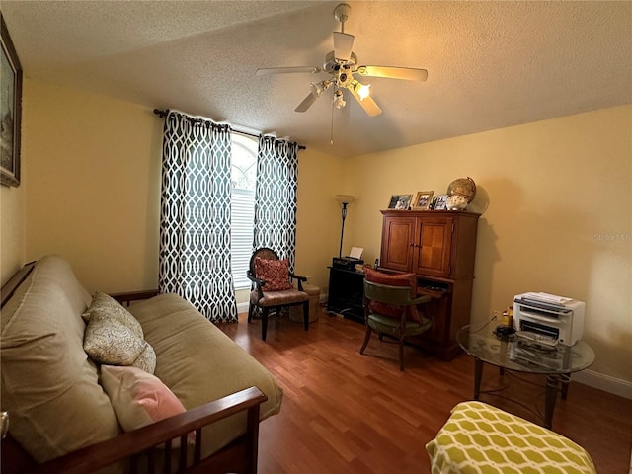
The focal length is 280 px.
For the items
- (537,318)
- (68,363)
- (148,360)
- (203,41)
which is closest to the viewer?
(68,363)

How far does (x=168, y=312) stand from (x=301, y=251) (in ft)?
7.74

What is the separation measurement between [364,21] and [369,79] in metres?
0.68

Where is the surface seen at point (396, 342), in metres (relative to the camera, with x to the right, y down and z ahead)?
(0.93, 1.22, 3.25)

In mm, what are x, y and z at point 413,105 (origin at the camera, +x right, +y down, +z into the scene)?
(940, -1274, 2721)

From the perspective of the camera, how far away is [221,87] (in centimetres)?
251

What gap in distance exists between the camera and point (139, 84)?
2.52 m

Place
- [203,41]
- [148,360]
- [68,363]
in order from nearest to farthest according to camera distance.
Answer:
[68,363] < [148,360] < [203,41]

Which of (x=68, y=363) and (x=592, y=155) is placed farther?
(x=592, y=155)

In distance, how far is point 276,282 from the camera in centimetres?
356

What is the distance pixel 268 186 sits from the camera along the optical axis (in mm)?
3842

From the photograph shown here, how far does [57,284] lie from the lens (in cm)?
154

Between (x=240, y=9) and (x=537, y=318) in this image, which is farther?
(x=537, y=318)

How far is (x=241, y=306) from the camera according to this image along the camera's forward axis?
12.9ft

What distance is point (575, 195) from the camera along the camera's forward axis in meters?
2.63

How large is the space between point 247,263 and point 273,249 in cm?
42

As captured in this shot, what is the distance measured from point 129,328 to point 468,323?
329cm

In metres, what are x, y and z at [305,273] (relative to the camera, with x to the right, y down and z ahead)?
(-0.17, 0.58, 4.52)

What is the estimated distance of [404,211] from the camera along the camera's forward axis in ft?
11.0

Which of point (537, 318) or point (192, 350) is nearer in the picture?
point (192, 350)

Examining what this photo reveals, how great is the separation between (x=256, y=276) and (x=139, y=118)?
2149 millimetres

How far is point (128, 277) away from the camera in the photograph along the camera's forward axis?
304 cm

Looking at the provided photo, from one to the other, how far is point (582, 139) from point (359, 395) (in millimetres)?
3037
